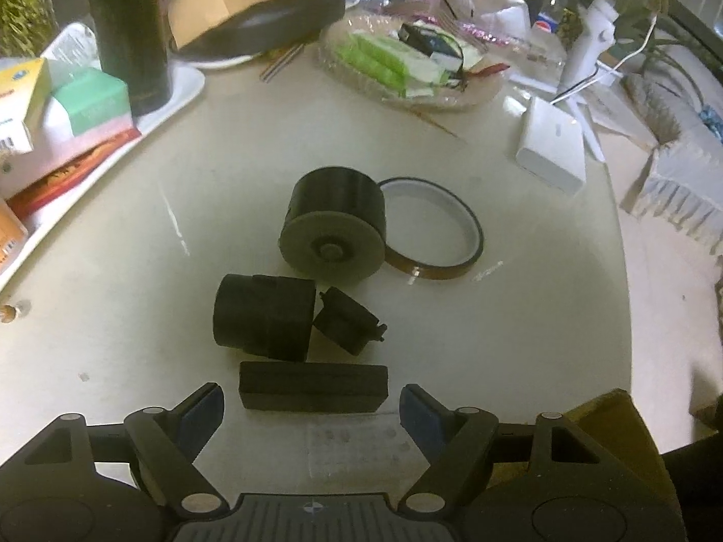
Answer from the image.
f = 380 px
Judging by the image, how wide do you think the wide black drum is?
5.4 cm or so.

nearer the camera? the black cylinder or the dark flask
The black cylinder is closest.

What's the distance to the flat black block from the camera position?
The flat black block sits about 16.4 cm away.

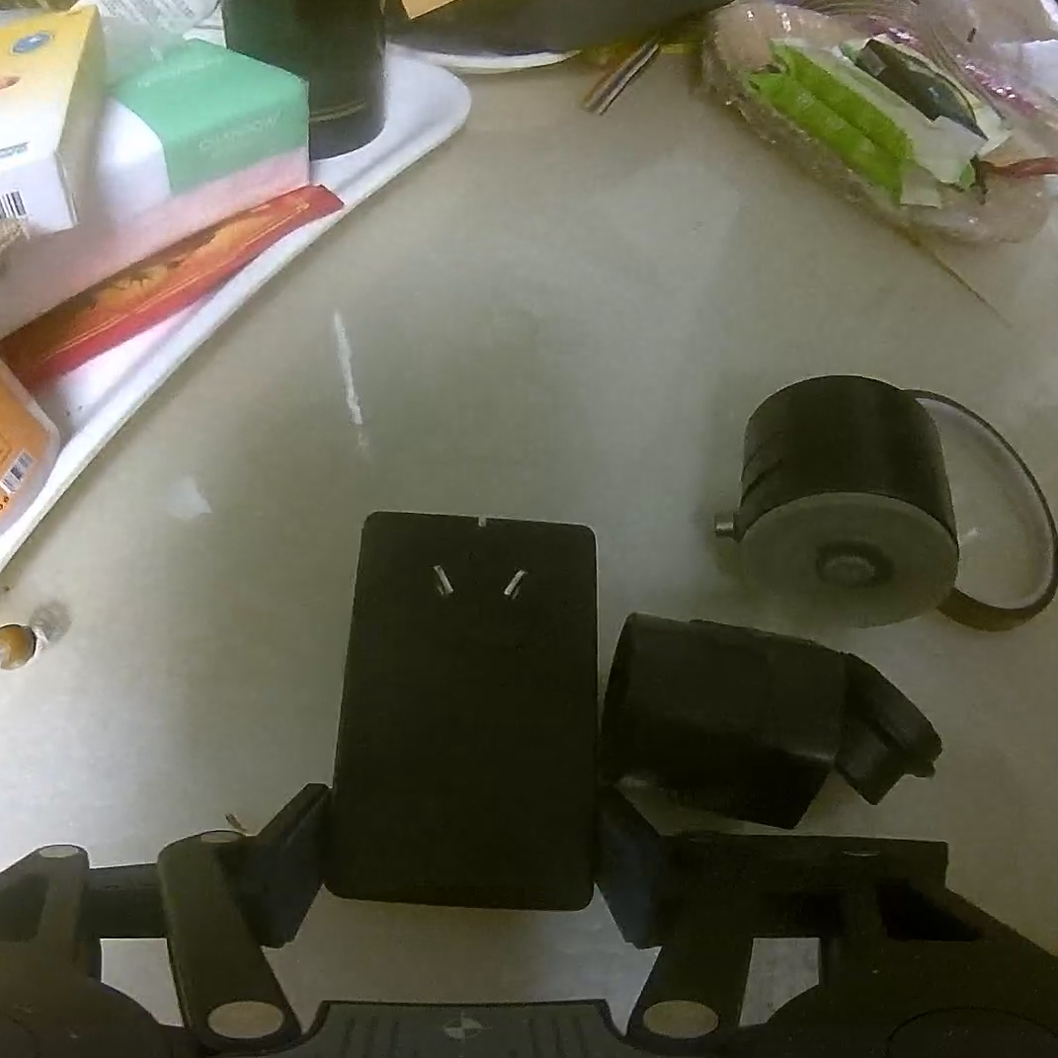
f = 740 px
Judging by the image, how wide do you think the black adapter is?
5.2 cm or so.

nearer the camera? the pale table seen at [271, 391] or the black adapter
The black adapter is closest.

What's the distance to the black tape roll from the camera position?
The black tape roll sits about 14.7 cm away.

